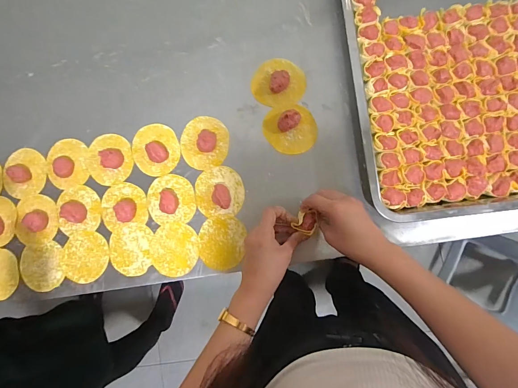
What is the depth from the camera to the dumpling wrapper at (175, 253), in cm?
50.8
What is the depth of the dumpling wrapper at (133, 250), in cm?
51.3
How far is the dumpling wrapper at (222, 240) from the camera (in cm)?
50.1
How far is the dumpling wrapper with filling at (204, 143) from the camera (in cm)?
50.4
